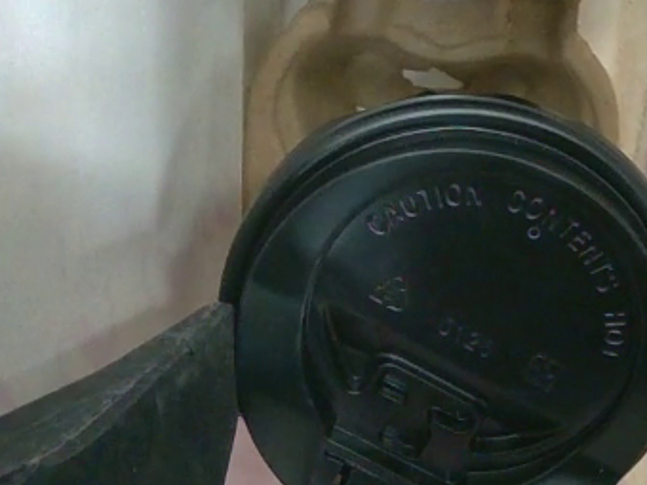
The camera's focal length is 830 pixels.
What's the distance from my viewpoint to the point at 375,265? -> 141 mm
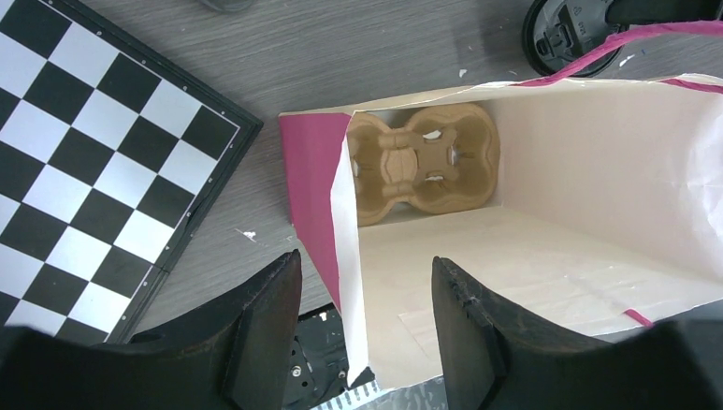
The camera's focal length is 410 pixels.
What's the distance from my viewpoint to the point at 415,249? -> 322 mm
